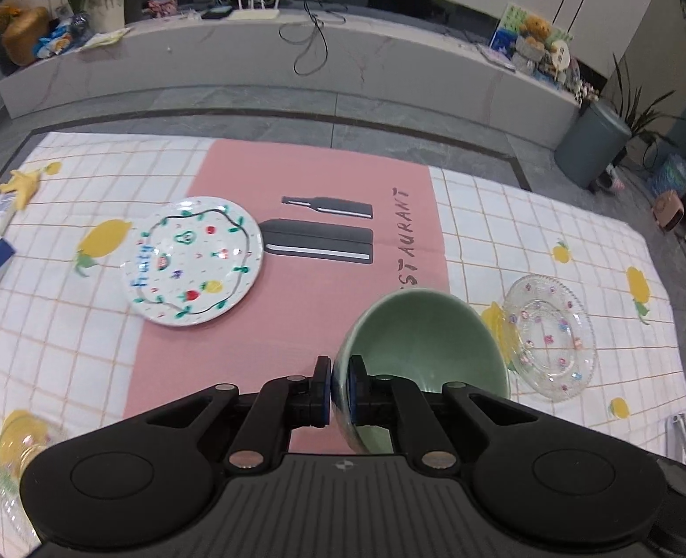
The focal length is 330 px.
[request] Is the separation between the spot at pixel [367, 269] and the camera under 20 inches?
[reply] yep
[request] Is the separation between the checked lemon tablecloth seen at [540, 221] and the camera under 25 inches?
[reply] yep
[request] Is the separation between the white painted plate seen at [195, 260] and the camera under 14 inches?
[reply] yep
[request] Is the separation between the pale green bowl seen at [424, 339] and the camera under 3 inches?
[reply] nope
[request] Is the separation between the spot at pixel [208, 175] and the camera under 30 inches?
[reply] yep
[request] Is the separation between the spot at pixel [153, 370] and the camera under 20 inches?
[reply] yep
